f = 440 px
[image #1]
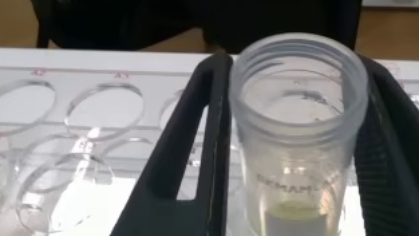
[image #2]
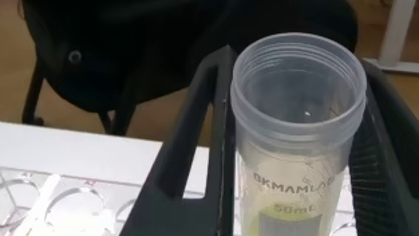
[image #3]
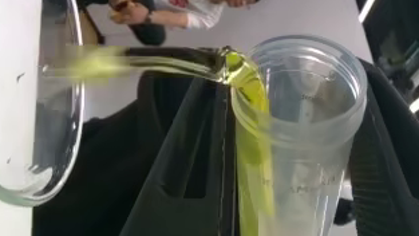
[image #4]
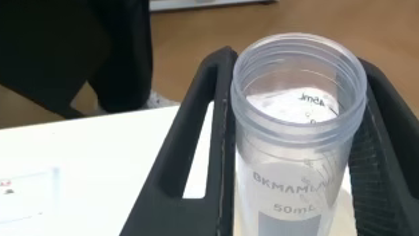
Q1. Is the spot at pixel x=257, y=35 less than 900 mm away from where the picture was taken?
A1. Nope

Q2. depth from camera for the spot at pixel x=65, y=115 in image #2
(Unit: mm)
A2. Approx. 1498 mm

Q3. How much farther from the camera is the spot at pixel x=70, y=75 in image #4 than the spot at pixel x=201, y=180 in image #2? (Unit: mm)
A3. 555 mm

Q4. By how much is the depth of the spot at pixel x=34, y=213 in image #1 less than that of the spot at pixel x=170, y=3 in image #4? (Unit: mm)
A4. 1445 mm

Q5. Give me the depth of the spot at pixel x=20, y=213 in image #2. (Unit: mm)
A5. Approx. 251 mm

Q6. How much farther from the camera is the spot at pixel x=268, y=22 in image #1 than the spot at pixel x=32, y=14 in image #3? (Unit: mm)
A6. 406 mm

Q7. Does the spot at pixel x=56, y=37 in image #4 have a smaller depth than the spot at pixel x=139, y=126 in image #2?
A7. Yep

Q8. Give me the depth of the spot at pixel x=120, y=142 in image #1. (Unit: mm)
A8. Approx. 233 mm

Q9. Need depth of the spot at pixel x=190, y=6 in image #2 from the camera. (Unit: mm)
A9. Approx. 708 mm

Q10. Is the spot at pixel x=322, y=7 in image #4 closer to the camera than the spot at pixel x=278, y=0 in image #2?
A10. Nope

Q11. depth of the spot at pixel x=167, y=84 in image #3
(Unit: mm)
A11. Approx. 733 mm

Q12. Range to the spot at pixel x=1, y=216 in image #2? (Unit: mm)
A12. Approx. 248 mm

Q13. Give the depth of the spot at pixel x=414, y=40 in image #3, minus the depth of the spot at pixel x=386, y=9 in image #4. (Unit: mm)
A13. 2961 mm

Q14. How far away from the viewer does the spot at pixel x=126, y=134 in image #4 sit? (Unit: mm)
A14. Approx. 327 mm

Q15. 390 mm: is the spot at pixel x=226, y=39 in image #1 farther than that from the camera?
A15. Yep

